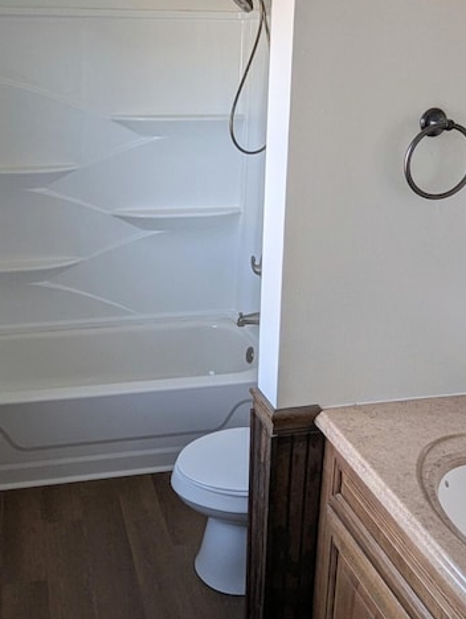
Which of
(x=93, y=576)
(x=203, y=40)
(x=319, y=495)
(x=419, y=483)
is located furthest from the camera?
(x=203, y=40)

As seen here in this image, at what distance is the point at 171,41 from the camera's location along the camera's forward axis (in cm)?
340

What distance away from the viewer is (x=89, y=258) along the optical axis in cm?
366

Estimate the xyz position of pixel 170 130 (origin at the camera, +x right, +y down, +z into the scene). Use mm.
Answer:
(-312, -889, 3549)

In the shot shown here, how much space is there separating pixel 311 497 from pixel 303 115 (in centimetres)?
93

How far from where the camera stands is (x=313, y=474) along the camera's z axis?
1825 mm

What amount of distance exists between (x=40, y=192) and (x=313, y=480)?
2232 mm

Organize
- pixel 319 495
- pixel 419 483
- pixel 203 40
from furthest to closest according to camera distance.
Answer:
pixel 203 40 → pixel 319 495 → pixel 419 483

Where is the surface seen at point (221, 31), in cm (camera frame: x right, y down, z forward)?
(-5, -134, 344)

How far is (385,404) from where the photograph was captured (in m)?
1.83

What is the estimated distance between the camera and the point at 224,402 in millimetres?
3187

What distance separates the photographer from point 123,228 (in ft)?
12.0

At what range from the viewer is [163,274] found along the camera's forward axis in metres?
3.81

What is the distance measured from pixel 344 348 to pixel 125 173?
83.3 inches

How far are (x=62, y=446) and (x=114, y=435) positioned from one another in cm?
22

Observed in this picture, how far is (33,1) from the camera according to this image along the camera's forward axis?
3.18 meters

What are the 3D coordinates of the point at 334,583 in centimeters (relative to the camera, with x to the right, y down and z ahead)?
(24, 65, 179)

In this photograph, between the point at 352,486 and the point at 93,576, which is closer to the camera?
the point at 352,486

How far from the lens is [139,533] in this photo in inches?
110

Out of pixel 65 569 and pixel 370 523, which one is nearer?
pixel 370 523

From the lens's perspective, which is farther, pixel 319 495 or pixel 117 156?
pixel 117 156

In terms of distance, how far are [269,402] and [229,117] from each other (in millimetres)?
2121

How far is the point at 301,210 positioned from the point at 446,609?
84 centimetres
